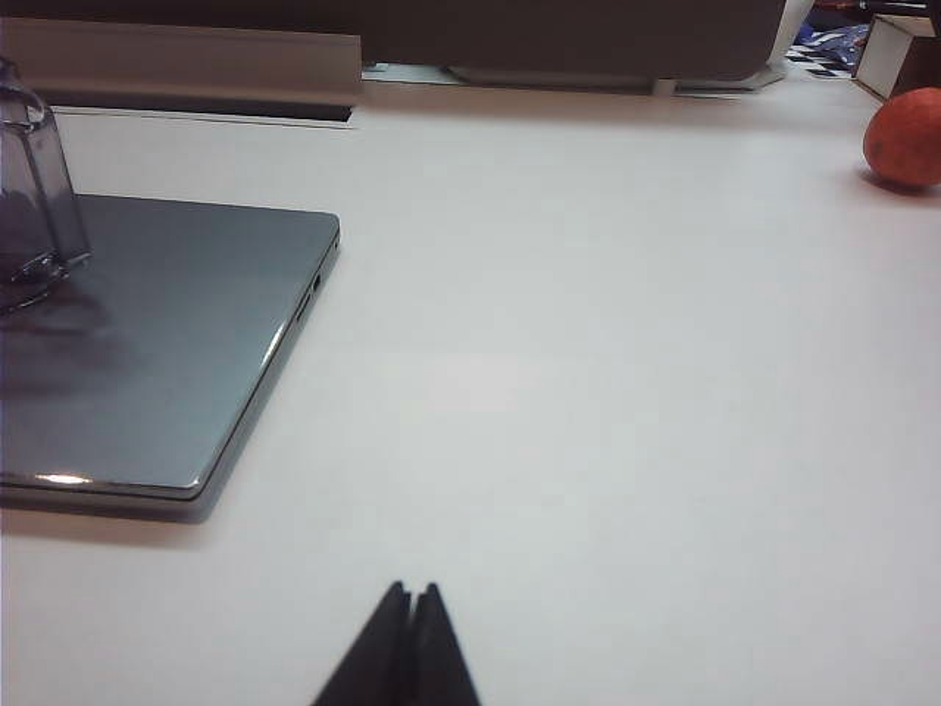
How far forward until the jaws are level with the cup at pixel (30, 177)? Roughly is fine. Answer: Roughly 0.21 m.
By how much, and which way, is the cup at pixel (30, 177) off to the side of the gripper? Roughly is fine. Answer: 0.18 m to the left.
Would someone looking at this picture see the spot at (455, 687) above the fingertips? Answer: No.
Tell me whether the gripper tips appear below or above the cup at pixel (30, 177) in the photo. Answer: Below.
